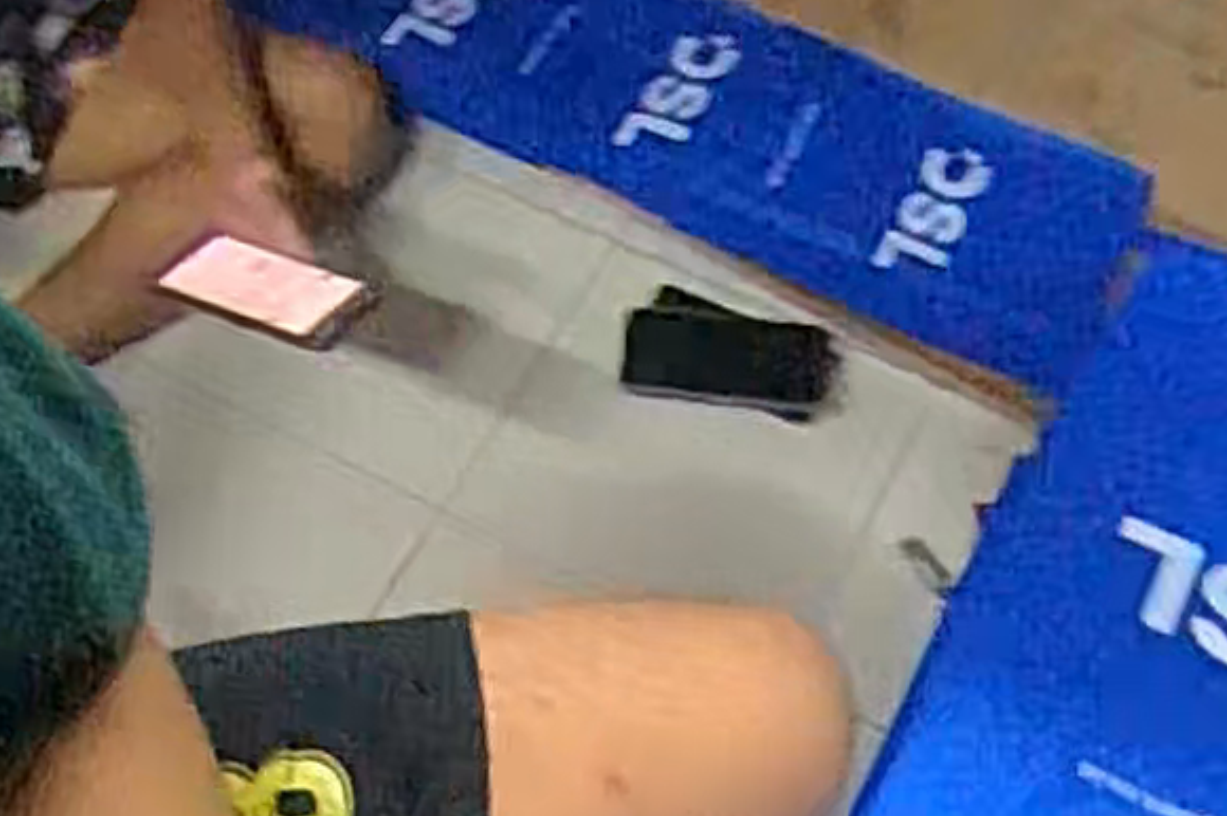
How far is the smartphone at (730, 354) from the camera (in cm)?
123.7
